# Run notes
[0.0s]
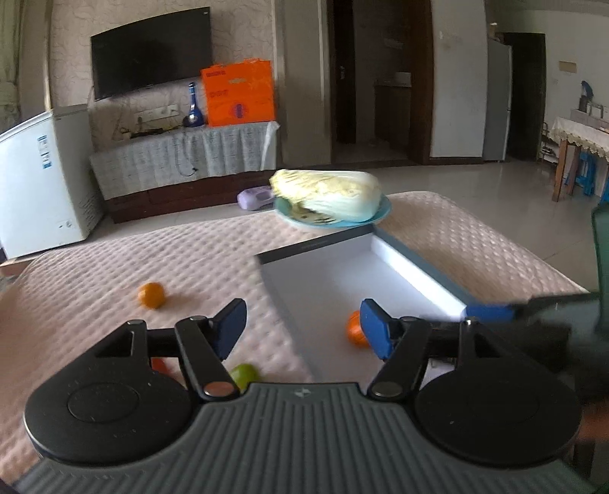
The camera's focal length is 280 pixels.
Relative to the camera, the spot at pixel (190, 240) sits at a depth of 45.9 centimeters.
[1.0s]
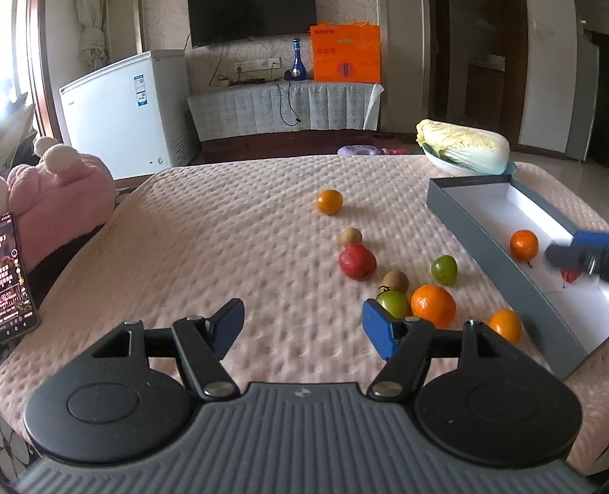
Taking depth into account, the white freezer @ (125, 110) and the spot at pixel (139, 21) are 96.5 centimeters apart.
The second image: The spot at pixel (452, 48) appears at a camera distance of 245.7 centimeters.
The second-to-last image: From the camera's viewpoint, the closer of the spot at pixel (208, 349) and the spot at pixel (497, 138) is the spot at pixel (208, 349).
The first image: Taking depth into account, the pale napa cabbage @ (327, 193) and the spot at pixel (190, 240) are 24.5 centimeters apart.
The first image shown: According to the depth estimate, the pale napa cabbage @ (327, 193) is 46.0 centimeters from the camera.
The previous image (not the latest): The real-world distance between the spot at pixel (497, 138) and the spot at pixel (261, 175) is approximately 273.1 centimeters.
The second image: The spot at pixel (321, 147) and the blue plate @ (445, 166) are 140.2 centimeters apart.
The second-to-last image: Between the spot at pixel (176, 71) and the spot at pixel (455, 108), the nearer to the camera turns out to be the spot at pixel (176, 71).
